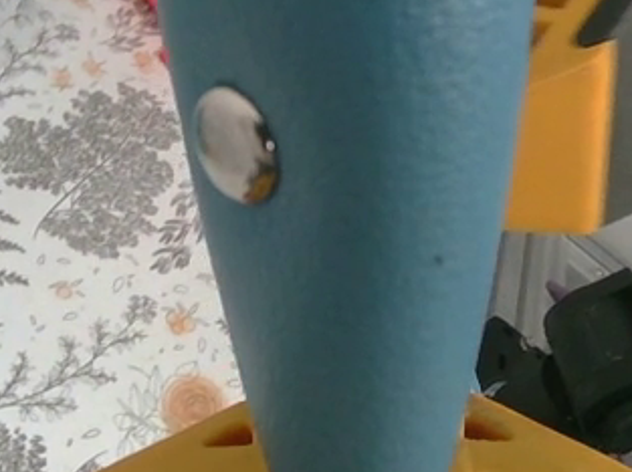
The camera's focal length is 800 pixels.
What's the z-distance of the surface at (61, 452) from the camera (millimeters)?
378 millimeters
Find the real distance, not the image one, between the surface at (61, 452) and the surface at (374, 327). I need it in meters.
0.361 meters
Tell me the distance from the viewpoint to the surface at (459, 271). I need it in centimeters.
5.0 centimeters
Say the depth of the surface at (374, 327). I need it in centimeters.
5.0 centimeters
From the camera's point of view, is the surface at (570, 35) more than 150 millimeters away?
nope
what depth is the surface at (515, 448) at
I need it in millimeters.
79 millimeters
